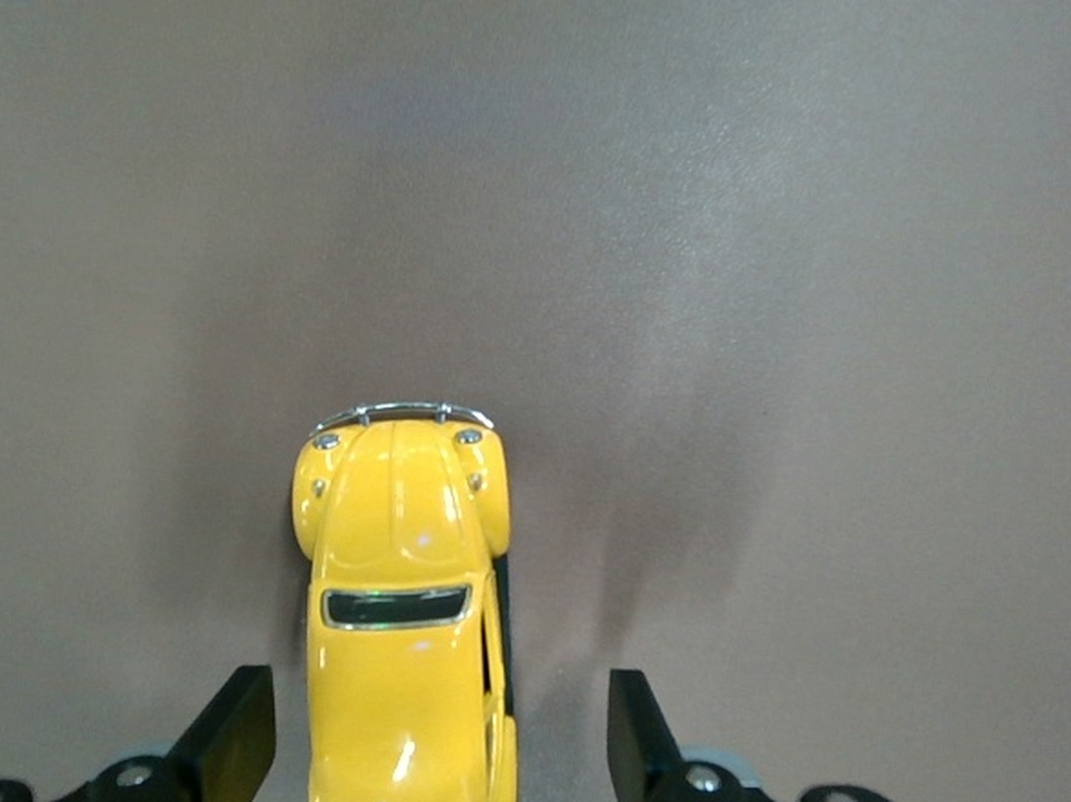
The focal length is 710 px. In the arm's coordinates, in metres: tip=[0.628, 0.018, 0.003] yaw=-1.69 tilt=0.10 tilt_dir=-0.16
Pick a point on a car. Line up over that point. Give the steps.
Car: pixel (402, 637)
Spot straight below the gripper: (447, 695)
Gap right in the image ≈ -0.007 m
Gap up in the image ≈ 0.021 m
Image right, in the arm's axes = (cos(yaw), sin(yaw)) = (cos(-1.69), sin(-1.69)) = (-0.119, -0.993)
Image up, in the arm's axes = (-sin(yaw), cos(yaw)) = (0.993, -0.119)
Move = gap right × image right + gap up × image up = -0.007 × (-0.119, -0.993) + 0.021 × (0.993, -0.119) = (0.022, 0.004) m
New position = tip + move = (0.628, 0.018) + (0.022, 0.004) = (0.650, 0.022) m
Length of the move = √(0.022² + 0.004²) = 0.022 m
Lined up to begin with (within 0.02 m)? 0.022 ≥ 0.02, so no
